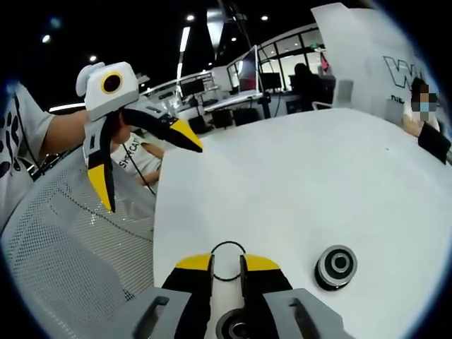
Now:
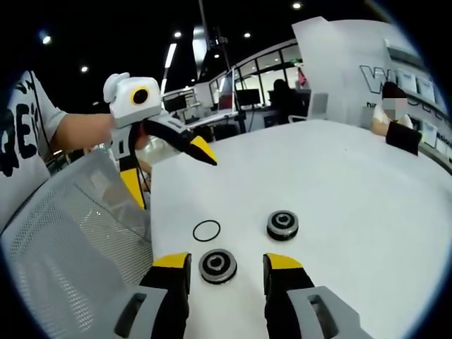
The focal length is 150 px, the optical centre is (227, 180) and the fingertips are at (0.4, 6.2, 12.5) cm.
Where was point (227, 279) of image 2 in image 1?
out of view
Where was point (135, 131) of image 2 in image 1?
[114, 121]
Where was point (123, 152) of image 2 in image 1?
[93, 147]
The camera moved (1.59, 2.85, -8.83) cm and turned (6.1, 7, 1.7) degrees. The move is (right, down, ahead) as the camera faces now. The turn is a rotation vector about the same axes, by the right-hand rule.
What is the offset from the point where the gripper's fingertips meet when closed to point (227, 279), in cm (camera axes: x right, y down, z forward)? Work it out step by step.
In image 1: out of view, so can't triangulate
Estimated depth ≈ 13.5 cm
Right of the camera ≈ 0.1 cm
Down from the camera ≈ 10.5 cm
From the fingertips = (right, down, depth) - fingertips = (0.1, 10.5, 13.5) - (0.4, 6.2, 12.5) = (-0.3, 4.3, 1.0) cm
Would closing now pinch that exact spot? no
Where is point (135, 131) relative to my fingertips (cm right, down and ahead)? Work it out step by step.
In image 1: (114, 121)
Lens distortion: too large to triangulate
Estimated depth ≈ 18.8 cm
Right of the camera ≈ -13.9 cm
Down from the camera ≈ -7.6 cm
From the fingertips = (right, down, depth) - fingertips = (-13.9, -7.6, 18.8) - (0.4, 6.2, 12.5) = (-14.3, -13.8, 6.3) cm
Would closing now pinch that exact spot? no
